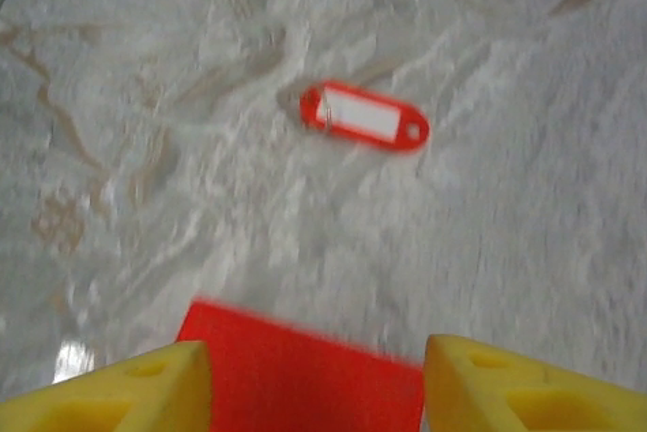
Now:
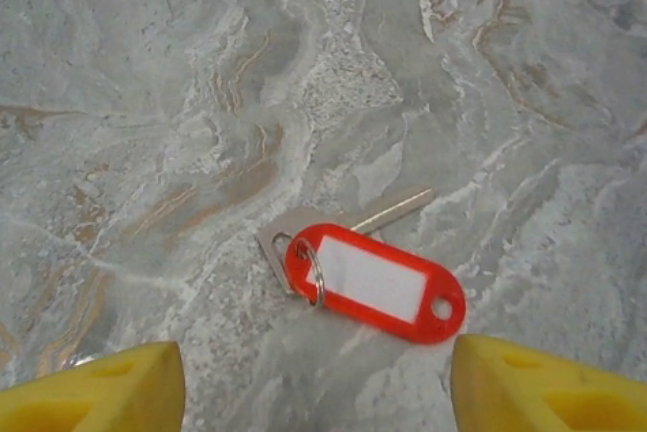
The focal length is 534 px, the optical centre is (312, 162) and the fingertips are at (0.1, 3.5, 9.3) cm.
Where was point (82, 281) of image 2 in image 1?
[151, 132]
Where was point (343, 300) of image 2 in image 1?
[343, 129]
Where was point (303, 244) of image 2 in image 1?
[311, 92]
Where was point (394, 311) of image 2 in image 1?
[379, 134]
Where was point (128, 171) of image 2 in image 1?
[173, 61]
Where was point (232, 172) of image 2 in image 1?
[251, 57]
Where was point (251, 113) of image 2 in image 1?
[260, 19]
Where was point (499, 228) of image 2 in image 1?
[449, 81]
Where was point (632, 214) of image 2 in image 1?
[543, 68]
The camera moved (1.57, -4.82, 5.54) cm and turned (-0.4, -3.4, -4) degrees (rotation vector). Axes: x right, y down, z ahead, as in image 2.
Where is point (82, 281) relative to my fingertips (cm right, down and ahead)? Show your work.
In image 1: (151, 132)
Lens distortion: small
With the camera's turn undone = (151, 132) rotated by (0.4, 3.4, 4) degrees = (187, 119)
Shift in y = 119 - 281 = -162 px
Pixels from centre = 119 - 162 = -43 px
Depth = (focal length * move down - pixels from centre * move ahead) / shift = (534 * (-4.82) - (-43) * 5.54) / (-162) = (-2573.88 - (-238.22)) / (-162) = -2335.66 / (-162) = 14.4 cm
Right of the camera = (x - centre x) * depth / focal length = (82 - 312) * 14.4 / 534 = -6.2 cm
Down from the camera = (y - centre y) * depth / focal length = (281 - 162) * 14.4 / 534 = 3.2 cm
Offset = (right, down, depth) - fingertips = (-6.2, 3.2, 14.4) - (0.1, 3.5, 9.3) = (-6.3, -0.3, 5.1) cm
Between the fingers? no
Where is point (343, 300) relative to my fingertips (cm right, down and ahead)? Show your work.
In image 1: (343, 129)
Lens distortion: small
With the camera's turn undone = (343, 129) rotated by (0.4, 3.4, 4) degrees = (377, 128)
Shift in y = 128 - 300 = -172 px
Pixels from centre = 128 - 162 = -34 px
Depth = (focal length * move down - pixels from centre * move ahead) / shift = (534 * (-4.82) - (-34) * 5.54) / (-172) = (-2573.88 - (-188.36)) / (-172) = -2385.52 / (-172) = 13.9 cm
Right of the camera = (x - centre x) * depth / focal length = (343 - 312) * 13.9 / 534 = 0.8 cm
Down from the camera = (y - centre y) * depth / focal length = (300 - 162) * 13.9 / 534 = 3.6 cm
Offset = (right, down, depth) - fingertips = (0.8, 3.6, 13.9) - (0.1, 3.5, 9.3) = (0.7, 0.1, 4.6) cm
Between the fingers? no
